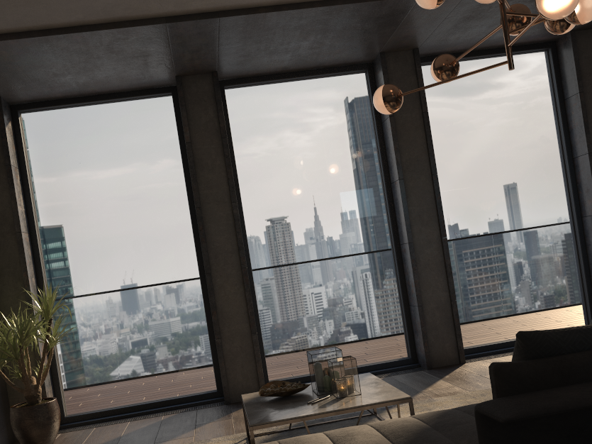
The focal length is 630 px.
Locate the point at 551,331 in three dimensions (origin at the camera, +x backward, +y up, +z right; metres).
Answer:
(-2.28, -0.40, 0.93)

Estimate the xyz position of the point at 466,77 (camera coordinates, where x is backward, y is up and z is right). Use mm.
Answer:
(-6453, 1432, 1697)

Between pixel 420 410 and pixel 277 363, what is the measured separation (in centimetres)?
194

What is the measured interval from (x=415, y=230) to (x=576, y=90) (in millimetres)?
2135

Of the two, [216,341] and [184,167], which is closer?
[216,341]

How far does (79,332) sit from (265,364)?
1.76 m

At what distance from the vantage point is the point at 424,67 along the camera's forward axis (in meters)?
6.40

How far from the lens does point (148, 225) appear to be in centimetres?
589

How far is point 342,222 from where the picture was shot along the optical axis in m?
6.14

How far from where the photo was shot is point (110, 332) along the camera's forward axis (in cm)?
575

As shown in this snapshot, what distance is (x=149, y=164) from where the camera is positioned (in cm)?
594

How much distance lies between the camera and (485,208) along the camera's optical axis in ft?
20.9

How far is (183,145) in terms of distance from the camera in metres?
5.96

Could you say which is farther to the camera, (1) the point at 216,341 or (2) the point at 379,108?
(1) the point at 216,341

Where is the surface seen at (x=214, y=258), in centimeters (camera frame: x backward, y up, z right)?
(-568, -33, -74)

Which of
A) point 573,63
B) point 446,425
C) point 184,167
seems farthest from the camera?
point 573,63

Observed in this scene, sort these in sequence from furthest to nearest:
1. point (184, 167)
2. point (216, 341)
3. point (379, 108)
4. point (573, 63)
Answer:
point (573, 63) > point (184, 167) > point (216, 341) > point (379, 108)

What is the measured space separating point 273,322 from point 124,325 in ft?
4.61

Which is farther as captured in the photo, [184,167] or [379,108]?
[184,167]

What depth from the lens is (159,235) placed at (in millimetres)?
5889

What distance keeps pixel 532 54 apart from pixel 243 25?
3.27 metres

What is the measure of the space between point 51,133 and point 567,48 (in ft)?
16.5

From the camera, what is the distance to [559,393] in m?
2.10
